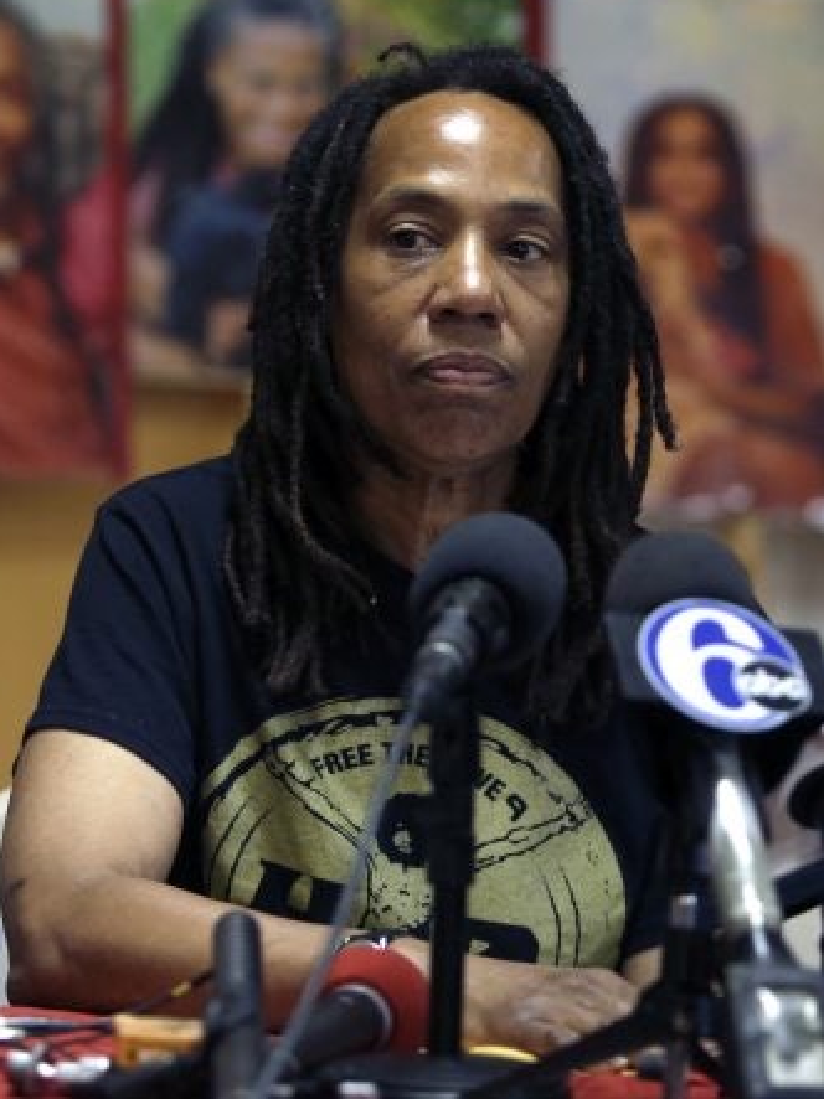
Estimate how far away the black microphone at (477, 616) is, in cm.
178.9
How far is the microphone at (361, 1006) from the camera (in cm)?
197.5
